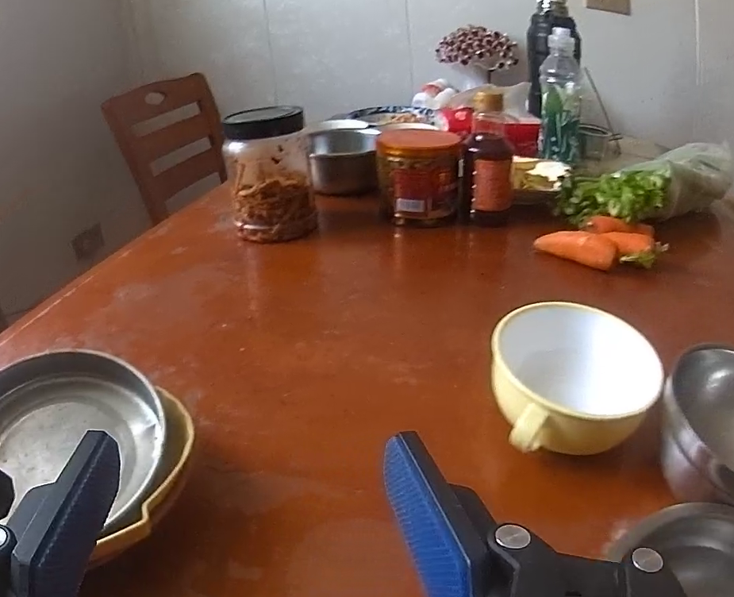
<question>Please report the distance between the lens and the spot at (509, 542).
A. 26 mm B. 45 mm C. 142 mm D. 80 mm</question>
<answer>D</answer>
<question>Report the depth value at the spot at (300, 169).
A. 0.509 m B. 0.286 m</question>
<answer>A</answer>
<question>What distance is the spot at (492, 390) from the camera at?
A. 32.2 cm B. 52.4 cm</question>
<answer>A</answer>
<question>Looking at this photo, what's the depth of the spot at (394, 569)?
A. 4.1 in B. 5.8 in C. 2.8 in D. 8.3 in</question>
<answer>D</answer>
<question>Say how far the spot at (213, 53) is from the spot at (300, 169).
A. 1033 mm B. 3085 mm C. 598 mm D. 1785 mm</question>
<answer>A</answer>
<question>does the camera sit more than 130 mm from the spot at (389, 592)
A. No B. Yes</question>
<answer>B</answer>
